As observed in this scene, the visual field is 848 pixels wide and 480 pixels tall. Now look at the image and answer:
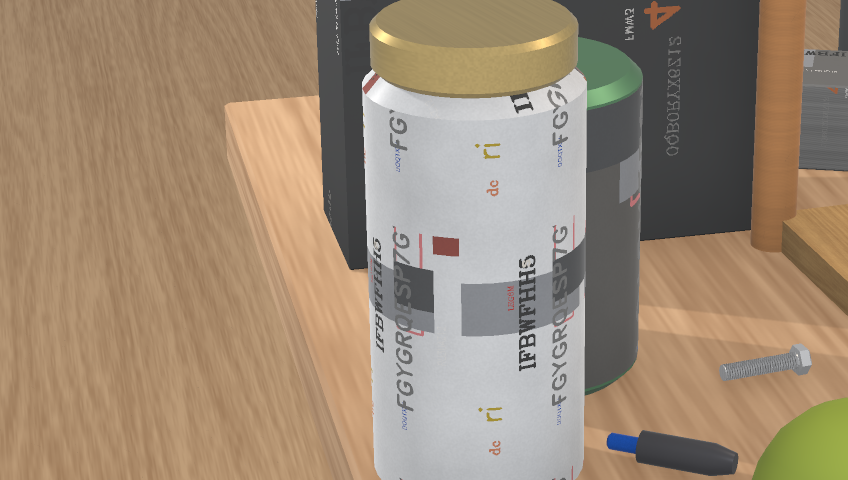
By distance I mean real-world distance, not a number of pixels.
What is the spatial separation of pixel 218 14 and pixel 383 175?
348.0 centimetres

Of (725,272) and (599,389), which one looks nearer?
(599,389)

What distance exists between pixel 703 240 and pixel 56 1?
11.228 ft

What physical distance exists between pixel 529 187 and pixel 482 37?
4.5 cm

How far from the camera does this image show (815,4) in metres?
4.09

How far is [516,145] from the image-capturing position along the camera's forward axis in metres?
0.65

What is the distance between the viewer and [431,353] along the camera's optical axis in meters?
0.68

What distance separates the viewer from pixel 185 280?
301.1cm

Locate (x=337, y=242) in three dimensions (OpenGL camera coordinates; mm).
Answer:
(-34, -1, -904)

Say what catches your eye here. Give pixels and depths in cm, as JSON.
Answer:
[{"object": "plug", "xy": [677, 452], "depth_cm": 72.0}]

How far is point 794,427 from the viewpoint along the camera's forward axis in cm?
63.0

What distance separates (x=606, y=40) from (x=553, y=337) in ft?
0.70

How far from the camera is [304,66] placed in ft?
12.54

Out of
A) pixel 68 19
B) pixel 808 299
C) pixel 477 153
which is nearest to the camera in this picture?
pixel 477 153

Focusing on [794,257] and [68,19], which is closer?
[794,257]

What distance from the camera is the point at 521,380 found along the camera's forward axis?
26.71 inches

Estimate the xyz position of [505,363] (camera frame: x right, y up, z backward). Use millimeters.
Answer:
(24, -37, -675)

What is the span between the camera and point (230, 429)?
261.7cm
